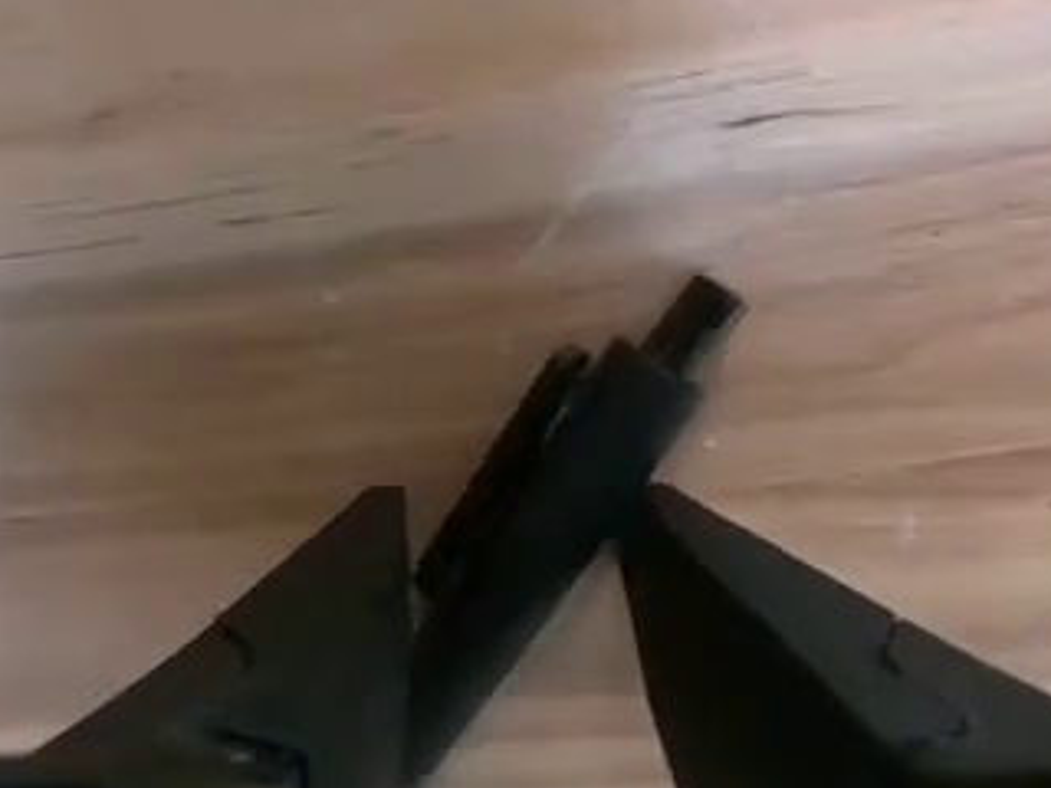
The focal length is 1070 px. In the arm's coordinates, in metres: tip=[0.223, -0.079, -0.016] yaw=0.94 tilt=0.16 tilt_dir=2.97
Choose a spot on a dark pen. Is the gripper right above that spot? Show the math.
Dark pen: pixel (563, 461)
Where the gripper would land: (535, 525)
Error right in the image ≈ 0.003 m
Error up in the image ≈ 0.008 m
Image right, in the arm's axes = (cos(yaw), sin(yaw)) = (cos(0.94), sin(0.94)) = (0.590, 0.808)
Image up, in the arm's axes = (-sin(yaw), cos(yaw)) = (-0.808, 0.590)
Move = error right × image right + error up × image up = 0.003 × (0.590, 0.808) + 0.008 × (-0.808, 0.590) = (-0.005, 0.007) m
Goal = tip + move = (0.223, -0.079) + (-0.005, 0.007) = (0.218, -0.072) m
Distance to move = √((-0.005)² + 0.007²) = 0.009 m
Lined up (within 0.02 m)? 0.009 < 0.02, so yes
